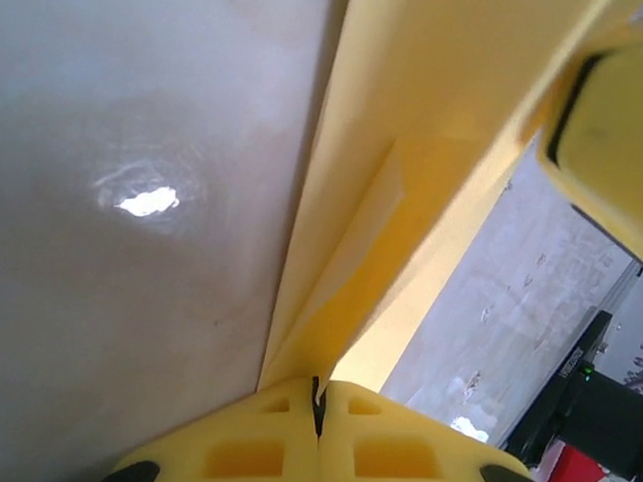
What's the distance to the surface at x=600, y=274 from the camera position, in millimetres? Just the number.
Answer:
362
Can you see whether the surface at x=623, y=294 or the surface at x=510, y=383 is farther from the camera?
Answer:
surface at x=623, y=294
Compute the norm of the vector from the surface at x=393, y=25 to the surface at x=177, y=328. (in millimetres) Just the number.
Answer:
48
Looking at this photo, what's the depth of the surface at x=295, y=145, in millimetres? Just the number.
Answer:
69
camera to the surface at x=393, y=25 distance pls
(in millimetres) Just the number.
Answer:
67
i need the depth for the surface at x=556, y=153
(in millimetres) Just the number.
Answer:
63
